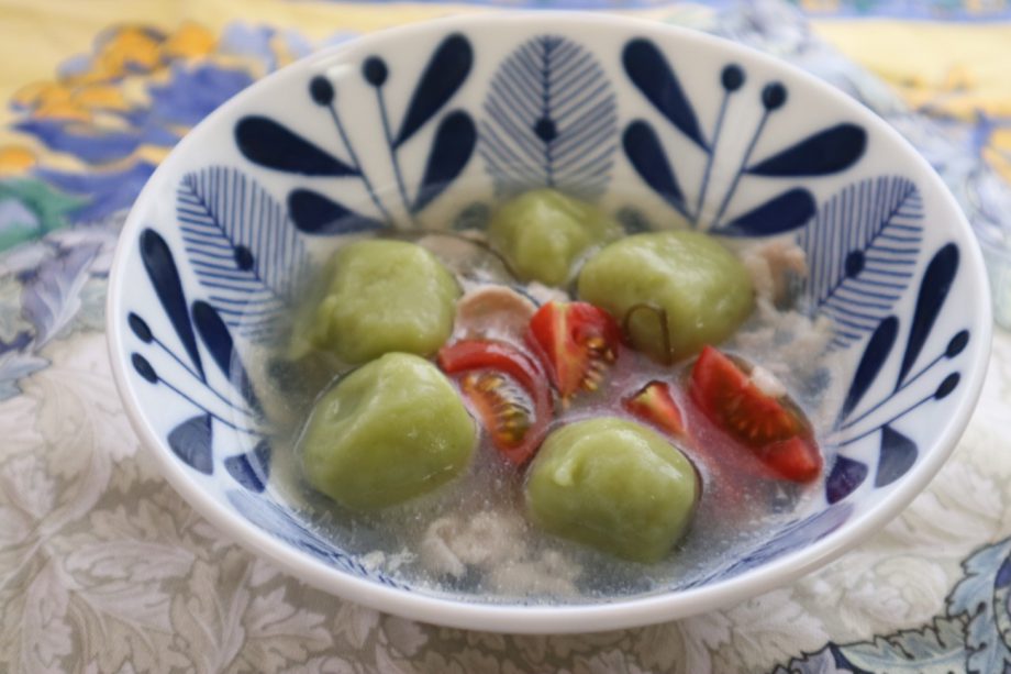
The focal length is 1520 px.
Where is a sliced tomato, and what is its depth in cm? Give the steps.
Position in the image: (754, 417)
Endpoints: (695, 364), (818, 473)
Span in the image = √((818 − 695)² + (473 − 364)²) = 164 px
Actual span ≈ 3.2 cm
Distance = focal length × actual span / span in the image = 1520 × 3.2 / 164 = 29.7 cm
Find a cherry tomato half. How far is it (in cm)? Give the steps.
Position in the image: (502, 394)
Endpoints: (464, 340), (539, 446)
Span in the image = √((539 − 464)² + (446 − 340)²) = 130 px
Actual span ≈ 2.6 cm
Distance = focal length × actual span / span in the image = 1520 × 2.6 / 130 = 30.4 cm
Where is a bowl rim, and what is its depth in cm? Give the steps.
Position in the image: (580, 610)
Endpoints: (125, 399), (982, 379)
Span in the image = √((982 − 125)² + (399 − 379)²) = 857 px
Actual span ≈ 13.8 cm
Distance = focal length × actual span / span in the image = 1520 × 13.8 / 857 = 24.5 cm
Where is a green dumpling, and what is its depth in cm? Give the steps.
Position in the image: (386, 434)
Endpoints: (302, 470), (460, 401)
Span in the image = √((460 − 302)² + (470 − 401)²) = 172 px
Actual span ≈ 3.2 cm
Distance = focal length × actual span / span in the image = 1520 × 3.2 / 172 = 28.3 cm
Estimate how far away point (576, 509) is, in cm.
27.2
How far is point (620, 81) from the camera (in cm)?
34.2
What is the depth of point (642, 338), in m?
0.312
